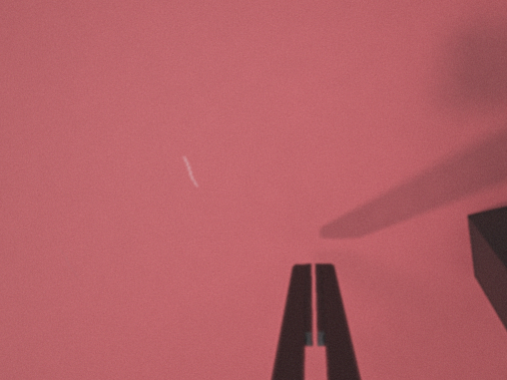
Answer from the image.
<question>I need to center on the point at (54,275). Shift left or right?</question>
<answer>left</answer>
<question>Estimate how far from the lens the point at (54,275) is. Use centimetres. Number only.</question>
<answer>11.5</answer>
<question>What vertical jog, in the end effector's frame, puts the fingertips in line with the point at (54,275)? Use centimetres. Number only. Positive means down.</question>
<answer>1.4</answer>
